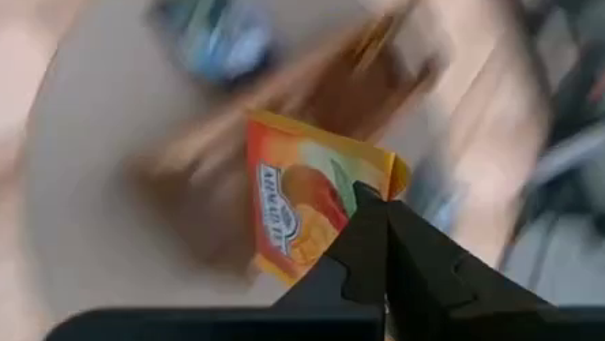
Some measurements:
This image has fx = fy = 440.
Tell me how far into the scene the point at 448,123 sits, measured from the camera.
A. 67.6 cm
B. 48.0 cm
B
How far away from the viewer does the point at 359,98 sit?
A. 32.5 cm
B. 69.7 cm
A
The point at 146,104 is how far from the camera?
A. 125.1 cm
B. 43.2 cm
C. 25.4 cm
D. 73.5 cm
C
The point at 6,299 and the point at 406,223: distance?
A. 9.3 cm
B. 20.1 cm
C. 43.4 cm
B
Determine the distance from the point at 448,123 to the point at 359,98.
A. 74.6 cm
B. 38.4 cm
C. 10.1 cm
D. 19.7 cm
D
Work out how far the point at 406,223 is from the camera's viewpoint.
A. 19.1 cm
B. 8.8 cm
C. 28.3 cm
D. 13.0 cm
B
